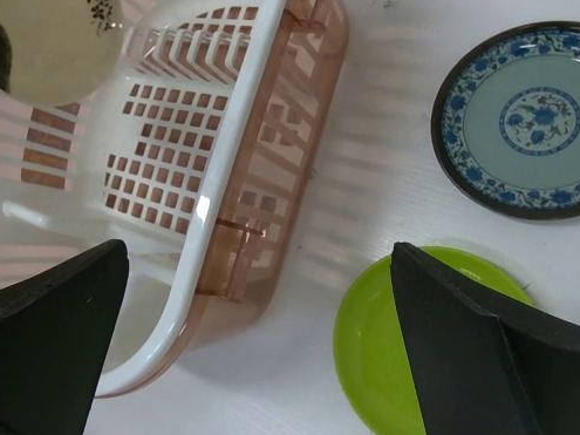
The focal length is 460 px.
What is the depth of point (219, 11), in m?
0.507
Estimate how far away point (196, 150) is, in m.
0.474
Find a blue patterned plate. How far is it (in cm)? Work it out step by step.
Position in the image: (537, 116)
Edge pixels: (536, 24), (536, 218)
Size in the image = 218 - 24 = 194 px
True size ≈ 14.9 cm
Depth = focal length · true size / size in the image = 460 · 14.9 / 194 = 35.3 cm
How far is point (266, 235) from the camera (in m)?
0.363
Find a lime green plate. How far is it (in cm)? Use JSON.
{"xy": [373, 366], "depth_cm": 35.5}
